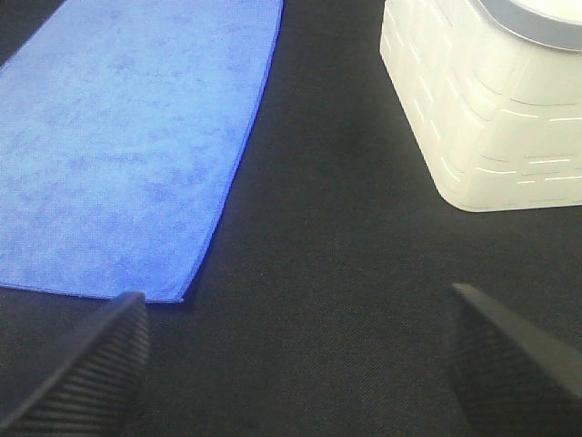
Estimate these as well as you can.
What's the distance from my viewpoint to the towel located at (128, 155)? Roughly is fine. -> Around 0.44 m.
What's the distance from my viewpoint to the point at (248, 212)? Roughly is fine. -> Around 0.40 m.
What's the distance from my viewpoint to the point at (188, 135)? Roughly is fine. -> Around 0.45 m.
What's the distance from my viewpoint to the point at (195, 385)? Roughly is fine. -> Around 0.31 m.
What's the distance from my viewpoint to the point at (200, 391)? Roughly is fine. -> Around 0.31 m.
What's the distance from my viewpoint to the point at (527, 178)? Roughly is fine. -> Around 0.36 m.
